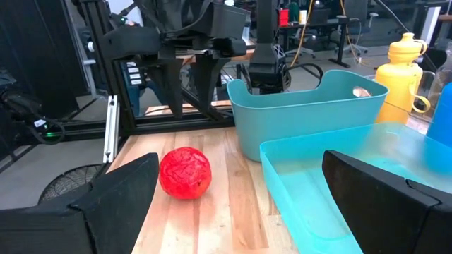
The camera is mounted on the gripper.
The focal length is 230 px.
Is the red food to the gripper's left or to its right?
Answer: left
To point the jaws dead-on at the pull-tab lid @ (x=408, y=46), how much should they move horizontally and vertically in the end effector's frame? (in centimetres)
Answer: right by 30.4 centimetres, up by 4.7 centimetres
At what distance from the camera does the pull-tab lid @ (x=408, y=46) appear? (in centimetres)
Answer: 38.7 centimetres
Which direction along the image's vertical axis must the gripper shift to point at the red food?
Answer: down
